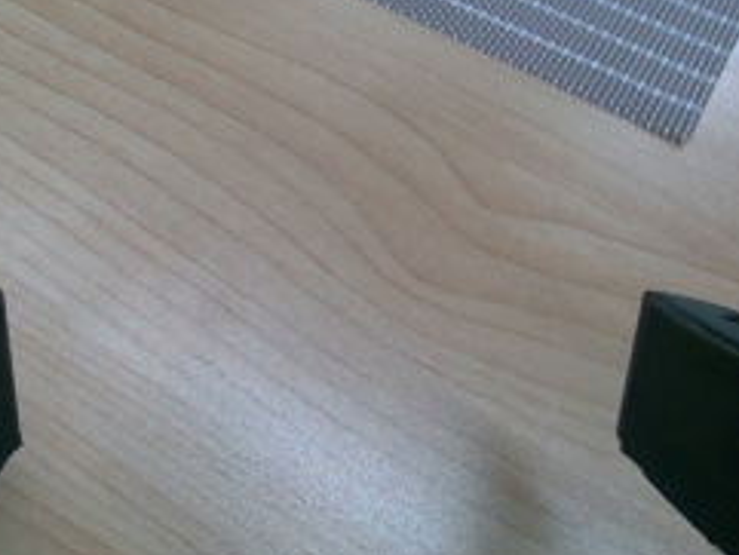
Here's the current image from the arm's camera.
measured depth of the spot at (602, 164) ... 163 mm
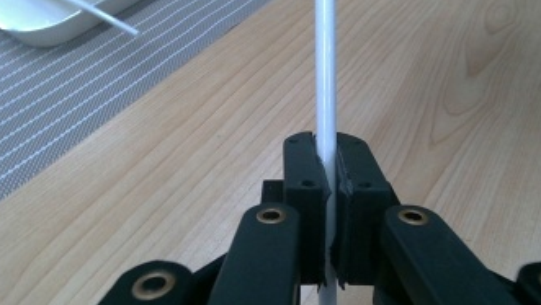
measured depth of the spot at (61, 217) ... 184 mm
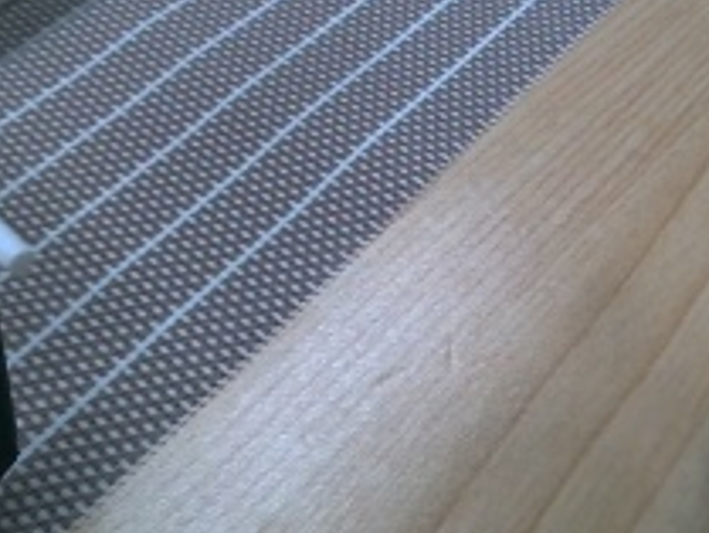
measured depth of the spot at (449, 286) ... 120 mm
